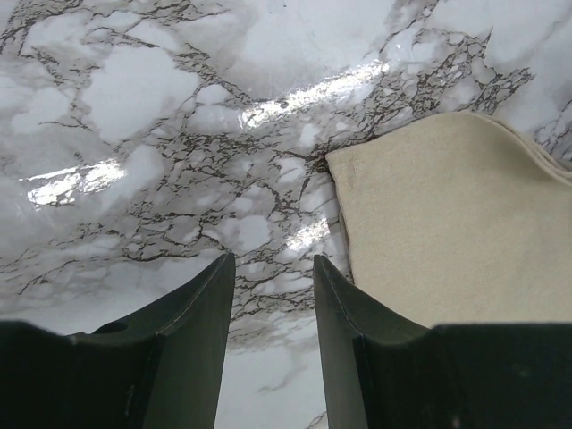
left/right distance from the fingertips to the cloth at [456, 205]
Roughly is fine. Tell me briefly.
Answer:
132 millimeters right, more or less.
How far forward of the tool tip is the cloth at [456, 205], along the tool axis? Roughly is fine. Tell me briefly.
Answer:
94 millimeters forward.
